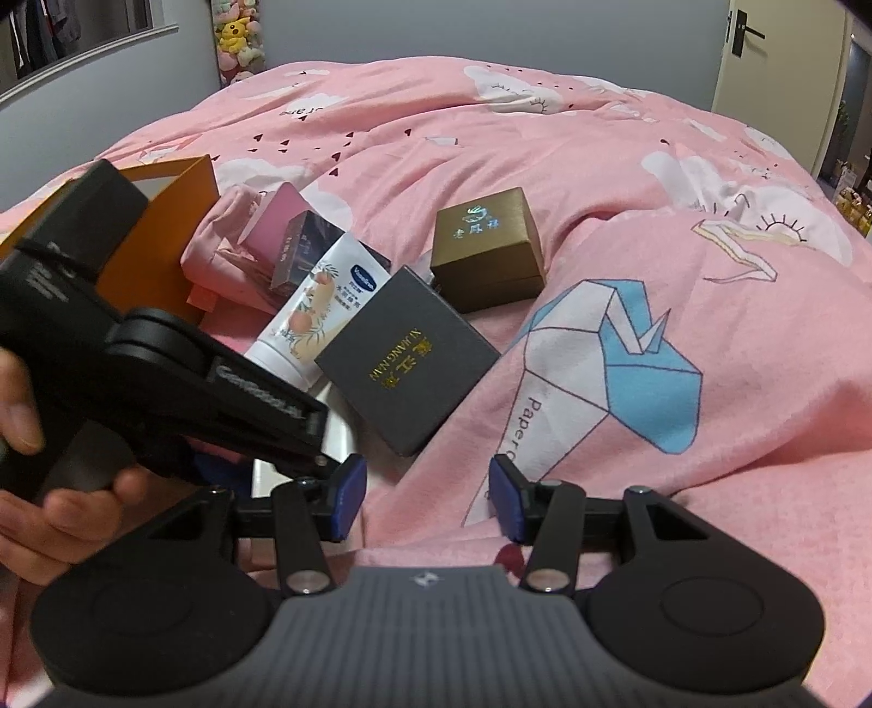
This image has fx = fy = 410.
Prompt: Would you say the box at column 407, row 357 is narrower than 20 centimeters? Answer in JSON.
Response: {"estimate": true}

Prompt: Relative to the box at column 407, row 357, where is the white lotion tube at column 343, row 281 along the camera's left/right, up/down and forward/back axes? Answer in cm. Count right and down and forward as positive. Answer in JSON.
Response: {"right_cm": -4.1, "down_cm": -4.7, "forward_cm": 3.4}

